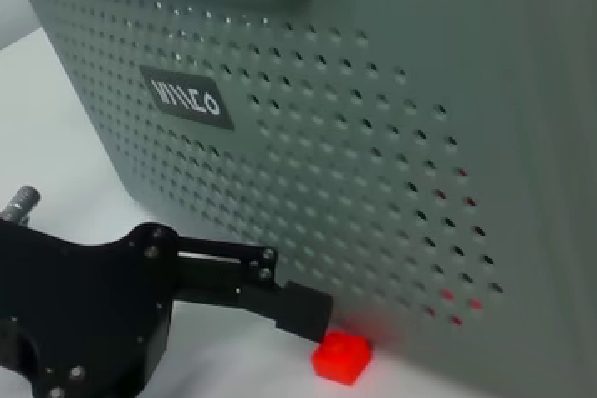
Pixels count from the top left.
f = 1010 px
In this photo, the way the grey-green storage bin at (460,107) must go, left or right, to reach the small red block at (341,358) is left.
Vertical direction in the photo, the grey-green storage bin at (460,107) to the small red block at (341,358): down.
